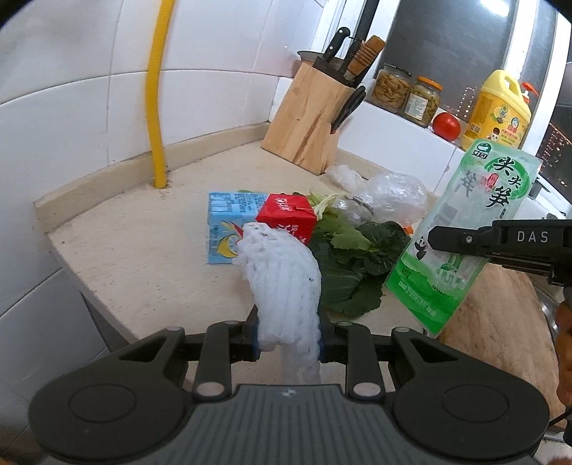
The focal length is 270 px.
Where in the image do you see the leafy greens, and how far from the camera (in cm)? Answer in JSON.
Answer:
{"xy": [352, 264], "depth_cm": 30.6}

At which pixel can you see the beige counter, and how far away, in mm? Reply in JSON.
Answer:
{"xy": [143, 250], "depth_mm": 255}

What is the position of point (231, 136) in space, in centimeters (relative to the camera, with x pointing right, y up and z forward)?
(-11.4, 23.0, 50.6)

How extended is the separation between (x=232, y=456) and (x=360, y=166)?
24.11 inches

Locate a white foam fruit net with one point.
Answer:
(282, 282)

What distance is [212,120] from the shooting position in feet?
1.46

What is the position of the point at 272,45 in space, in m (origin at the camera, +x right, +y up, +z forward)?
(-0.031, 0.441, 0.454)

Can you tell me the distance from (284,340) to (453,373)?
0.222 feet

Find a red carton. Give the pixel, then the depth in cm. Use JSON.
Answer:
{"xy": [286, 214], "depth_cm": 25.4}

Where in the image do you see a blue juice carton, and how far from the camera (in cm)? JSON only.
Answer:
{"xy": [223, 229], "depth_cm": 24.1}

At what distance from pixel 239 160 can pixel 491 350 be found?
0.52m

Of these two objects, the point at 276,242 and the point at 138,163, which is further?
the point at 138,163

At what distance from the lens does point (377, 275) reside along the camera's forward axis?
11.87 inches

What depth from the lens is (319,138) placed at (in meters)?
0.48

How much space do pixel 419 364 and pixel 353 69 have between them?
0.47 m

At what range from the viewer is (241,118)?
52.0cm

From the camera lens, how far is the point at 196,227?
0.31 meters

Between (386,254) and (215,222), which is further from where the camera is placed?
(386,254)

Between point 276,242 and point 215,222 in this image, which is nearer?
point 276,242

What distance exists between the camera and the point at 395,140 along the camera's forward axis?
0.53 m

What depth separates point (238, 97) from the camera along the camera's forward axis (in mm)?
472

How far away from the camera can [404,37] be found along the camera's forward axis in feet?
1.56

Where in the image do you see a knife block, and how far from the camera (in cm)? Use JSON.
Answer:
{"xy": [311, 121], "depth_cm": 47.3}
